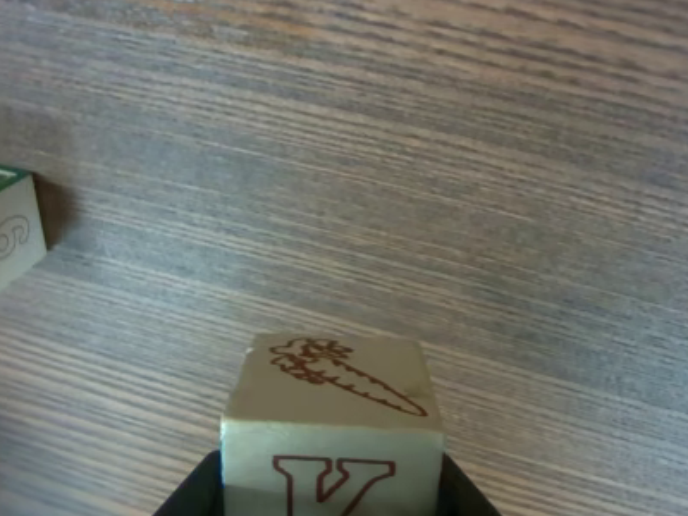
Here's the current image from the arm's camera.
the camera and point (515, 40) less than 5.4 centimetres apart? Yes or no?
no
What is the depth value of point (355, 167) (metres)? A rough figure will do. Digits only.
0.15
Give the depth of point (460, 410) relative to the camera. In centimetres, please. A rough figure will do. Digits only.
18
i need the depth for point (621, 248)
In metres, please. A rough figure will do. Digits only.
0.15
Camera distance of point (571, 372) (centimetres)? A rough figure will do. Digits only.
17
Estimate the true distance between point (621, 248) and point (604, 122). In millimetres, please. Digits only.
34
